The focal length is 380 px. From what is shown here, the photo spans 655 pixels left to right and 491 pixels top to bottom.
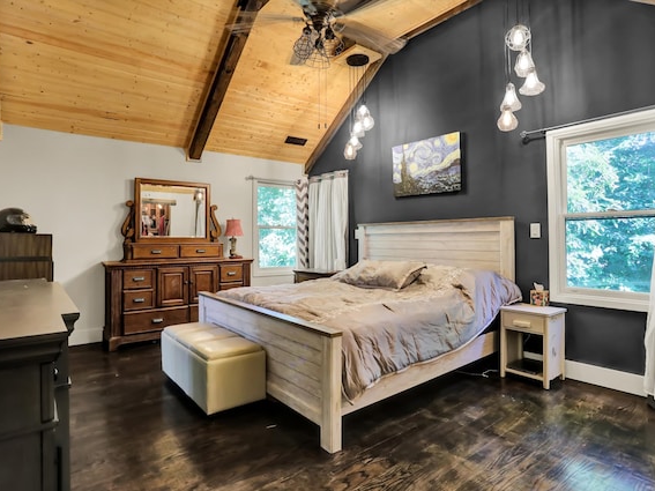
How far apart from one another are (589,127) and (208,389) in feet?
11.5

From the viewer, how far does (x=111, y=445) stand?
7.19 ft

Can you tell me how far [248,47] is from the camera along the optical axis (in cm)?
419

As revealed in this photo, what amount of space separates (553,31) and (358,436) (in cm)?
366

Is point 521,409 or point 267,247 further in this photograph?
point 267,247

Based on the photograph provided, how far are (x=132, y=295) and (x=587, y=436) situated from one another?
14.0ft

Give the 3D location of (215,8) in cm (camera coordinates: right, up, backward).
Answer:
(-106, 224, -362)

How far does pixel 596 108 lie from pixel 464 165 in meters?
1.20

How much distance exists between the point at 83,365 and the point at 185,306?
123cm

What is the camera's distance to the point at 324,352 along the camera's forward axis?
2105mm

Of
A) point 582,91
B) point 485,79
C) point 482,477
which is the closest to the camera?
point 482,477

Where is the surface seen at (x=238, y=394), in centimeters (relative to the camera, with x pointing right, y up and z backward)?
(-60, -100, -255)

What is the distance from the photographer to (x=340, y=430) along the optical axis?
2133mm

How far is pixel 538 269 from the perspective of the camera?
3.42 metres

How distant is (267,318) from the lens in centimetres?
265

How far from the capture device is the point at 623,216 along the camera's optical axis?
9.86 ft

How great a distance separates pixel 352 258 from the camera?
17.5ft

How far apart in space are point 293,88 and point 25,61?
276 centimetres

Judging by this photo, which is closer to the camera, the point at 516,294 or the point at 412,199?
the point at 516,294

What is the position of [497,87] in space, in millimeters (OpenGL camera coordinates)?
(1649, 1538, -3712)

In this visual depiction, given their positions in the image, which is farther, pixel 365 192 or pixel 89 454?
pixel 365 192

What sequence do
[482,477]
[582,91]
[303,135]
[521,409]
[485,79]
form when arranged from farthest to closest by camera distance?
1. [303,135]
2. [485,79]
3. [582,91]
4. [521,409]
5. [482,477]

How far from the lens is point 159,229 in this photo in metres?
4.78
